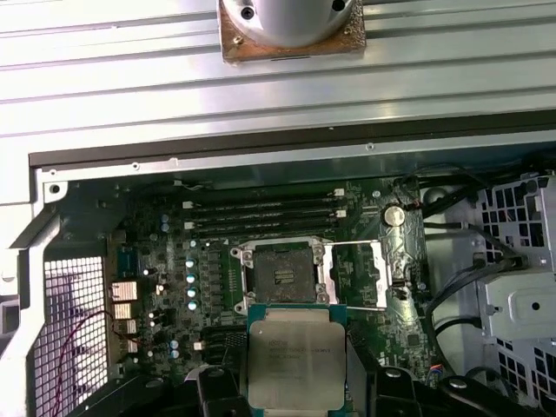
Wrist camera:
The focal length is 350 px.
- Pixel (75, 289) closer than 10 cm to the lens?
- Nope
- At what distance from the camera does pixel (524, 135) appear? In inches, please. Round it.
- 8 in
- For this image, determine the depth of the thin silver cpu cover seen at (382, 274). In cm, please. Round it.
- 34 cm
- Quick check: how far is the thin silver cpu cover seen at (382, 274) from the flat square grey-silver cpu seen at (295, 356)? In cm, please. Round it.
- 21 cm
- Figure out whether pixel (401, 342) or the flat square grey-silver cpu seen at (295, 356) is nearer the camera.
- The flat square grey-silver cpu seen at (295, 356)
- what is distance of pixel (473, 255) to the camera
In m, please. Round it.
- 0.35 m
